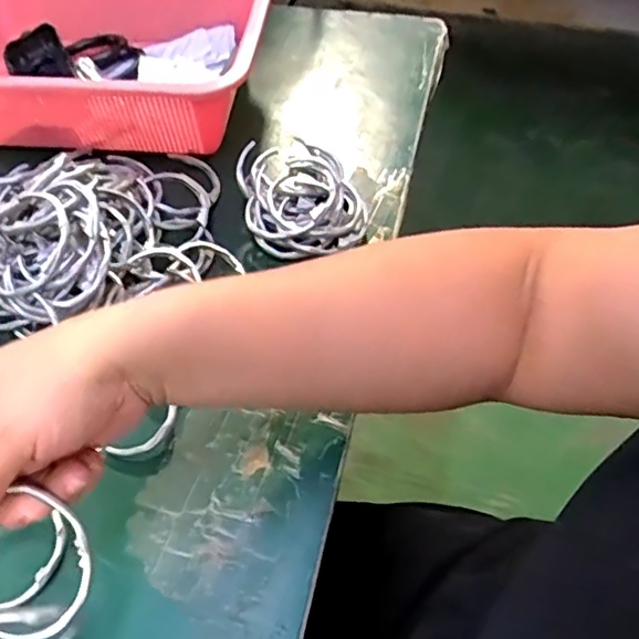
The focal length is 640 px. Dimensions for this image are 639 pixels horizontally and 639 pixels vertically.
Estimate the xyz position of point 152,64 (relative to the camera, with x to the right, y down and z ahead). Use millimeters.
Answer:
(-144, -218, 548)

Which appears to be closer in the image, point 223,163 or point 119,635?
point 119,635

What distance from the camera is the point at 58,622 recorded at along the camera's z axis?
0.858 ft

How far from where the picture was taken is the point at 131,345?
0.264m

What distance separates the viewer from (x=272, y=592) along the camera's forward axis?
31.2 centimetres

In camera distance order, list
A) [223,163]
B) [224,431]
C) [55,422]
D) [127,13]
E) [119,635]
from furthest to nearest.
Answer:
1. [127,13]
2. [223,163]
3. [224,431]
4. [119,635]
5. [55,422]

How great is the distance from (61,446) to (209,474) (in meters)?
0.115

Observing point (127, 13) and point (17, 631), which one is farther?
point (127, 13)

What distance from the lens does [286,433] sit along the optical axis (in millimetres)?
367

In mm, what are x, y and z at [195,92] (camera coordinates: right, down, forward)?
(-91, -164, 465)

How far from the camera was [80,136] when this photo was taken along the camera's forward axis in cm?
50.7

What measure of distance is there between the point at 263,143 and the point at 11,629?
41.1 cm

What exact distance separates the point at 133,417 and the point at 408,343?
136 mm

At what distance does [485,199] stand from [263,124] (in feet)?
3.998

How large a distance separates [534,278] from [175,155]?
31.8cm

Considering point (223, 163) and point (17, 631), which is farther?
point (223, 163)

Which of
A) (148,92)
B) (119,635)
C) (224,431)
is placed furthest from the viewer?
(148,92)

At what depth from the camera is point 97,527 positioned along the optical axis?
1.075 feet

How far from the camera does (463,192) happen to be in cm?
167.4

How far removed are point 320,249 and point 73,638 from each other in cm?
28.3

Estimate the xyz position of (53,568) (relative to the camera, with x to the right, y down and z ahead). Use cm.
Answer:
(-13.6, 12.7, 30.9)

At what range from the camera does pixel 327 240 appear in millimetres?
452

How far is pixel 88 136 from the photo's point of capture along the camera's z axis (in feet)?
1.669
